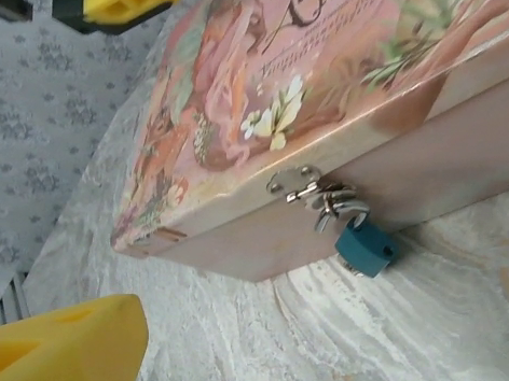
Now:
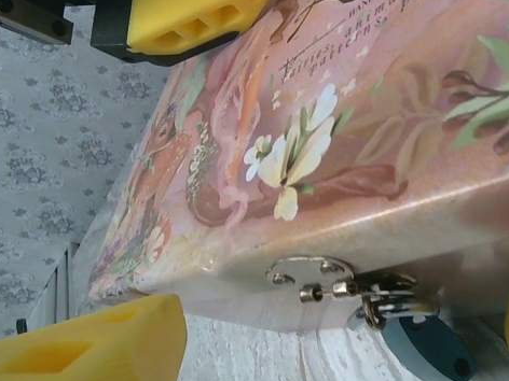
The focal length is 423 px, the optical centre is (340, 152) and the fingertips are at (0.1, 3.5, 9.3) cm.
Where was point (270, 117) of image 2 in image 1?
[256, 100]
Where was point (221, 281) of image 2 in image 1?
[236, 200]
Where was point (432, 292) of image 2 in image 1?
[365, 193]
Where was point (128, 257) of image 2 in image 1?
[150, 211]
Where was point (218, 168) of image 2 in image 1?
[220, 137]
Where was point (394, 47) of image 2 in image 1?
[333, 51]
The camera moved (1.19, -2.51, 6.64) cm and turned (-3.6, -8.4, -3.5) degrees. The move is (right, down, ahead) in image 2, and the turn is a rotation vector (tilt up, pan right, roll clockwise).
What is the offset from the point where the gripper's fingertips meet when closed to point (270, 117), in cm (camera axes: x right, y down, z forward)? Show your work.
In image 1: (256, 100)
Lens distortion: small
With the camera's turn undone = (256, 100) rotated by (3.6, 8.4, 3.5) degrees = (323, 71)
Shift in x = 323 - 270 = 53 px
Pixels from centre = 323 - 340 = -17 px
Depth = (focal length * move right - pixels from centre * move ahead) / shift = (423 * 1.19 - (-17) * 6.64) / 53 = (503.37 - (-112.88)) / 53 = 616.25 / 53 = 11.6 cm
Right of the camera = (x - centre x) * depth / focal length = (270 - 340) * 11.6 / 423 = -1.9 cm
Down from the camera = (y - centre y) * depth / focal length = (117 - 152) * 11.6 / 423 = -1.0 cm
From the fingertips = (right, down, depth) - fingertips = (-1.9, -1.0, 11.6) - (0.1, 3.5, 9.3) = (-2.0, -4.5, 2.3) cm
Between the fingers? no
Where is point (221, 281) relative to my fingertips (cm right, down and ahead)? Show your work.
In image 1: (236, 200)
Lens distortion: small
With the camera's turn undone = (236, 200) rotated by (3.6, 8.4, 3.5) degrees = (298, 168)
Shift in y = 168 - 281 = -113 px
Pixels from centre = 168 - 152 = 16 px
Depth = (focal length * move down - pixels from centre * move ahead) / shift = (423 * (-2.51) - 16 * 6.64) / (-113) = (-1061.73 - 106.24) / (-113) = -1167.97 / (-113) = 10.3 cm
Right of the camera = (x - centre x) * depth / focal length = (221 - 340) * 10.3 / 423 = -2.9 cm
Down from the camera = (y - centre y) * depth / focal length = (281 - 152) * 10.3 / 423 = 3.1 cm
From the fingertips = (right, down, depth) - fingertips = (-2.9, 3.1, 10.3) - (0.1, 3.5, 9.3) = (-3.0, -0.4, 1.0) cm
Between the fingers? maybe
